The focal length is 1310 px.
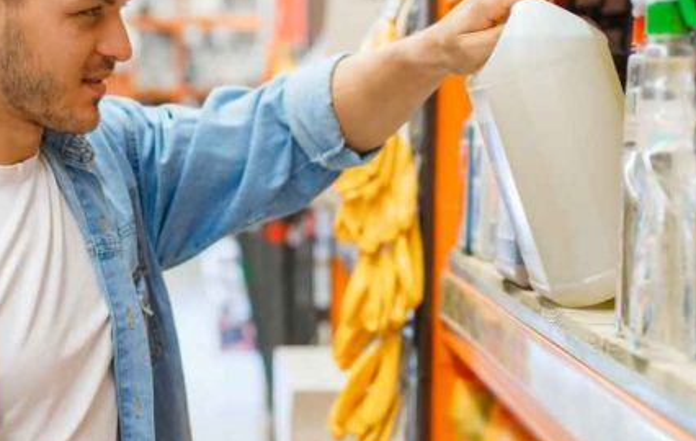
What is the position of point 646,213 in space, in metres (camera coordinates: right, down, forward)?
(0.24, 0.00, 1.07)

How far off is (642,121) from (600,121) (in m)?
0.22

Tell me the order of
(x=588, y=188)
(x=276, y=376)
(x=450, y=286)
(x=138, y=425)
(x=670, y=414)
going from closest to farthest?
(x=670, y=414)
(x=588, y=188)
(x=138, y=425)
(x=450, y=286)
(x=276, y=376)

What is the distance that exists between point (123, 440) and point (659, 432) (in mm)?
866

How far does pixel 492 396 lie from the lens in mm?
2000

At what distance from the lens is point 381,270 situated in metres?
2.17

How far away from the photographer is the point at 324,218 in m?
5.51

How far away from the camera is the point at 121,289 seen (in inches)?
64.5

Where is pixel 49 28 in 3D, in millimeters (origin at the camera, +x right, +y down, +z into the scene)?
(-348, -224, 1521)

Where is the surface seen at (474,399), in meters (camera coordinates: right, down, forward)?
(0.19, 0.27, 2.01)

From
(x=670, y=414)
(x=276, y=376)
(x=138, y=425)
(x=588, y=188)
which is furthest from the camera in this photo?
(x=276, y=376)

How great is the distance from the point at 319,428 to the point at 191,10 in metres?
13.7

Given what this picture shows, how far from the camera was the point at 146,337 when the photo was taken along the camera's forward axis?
1667 mm

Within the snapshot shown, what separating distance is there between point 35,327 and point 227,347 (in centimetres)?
722

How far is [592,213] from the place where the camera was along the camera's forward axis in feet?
4.37

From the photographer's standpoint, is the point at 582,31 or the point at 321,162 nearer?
the point at 582,31

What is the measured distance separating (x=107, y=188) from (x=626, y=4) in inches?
27.1

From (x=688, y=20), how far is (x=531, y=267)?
15.4 inches

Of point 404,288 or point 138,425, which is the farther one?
point 404,288

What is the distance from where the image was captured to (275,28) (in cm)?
963

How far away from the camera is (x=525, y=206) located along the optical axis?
1.35 m

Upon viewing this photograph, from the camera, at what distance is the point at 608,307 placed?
1395 millimetres

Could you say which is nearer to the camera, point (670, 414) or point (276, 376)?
point (670, 414)
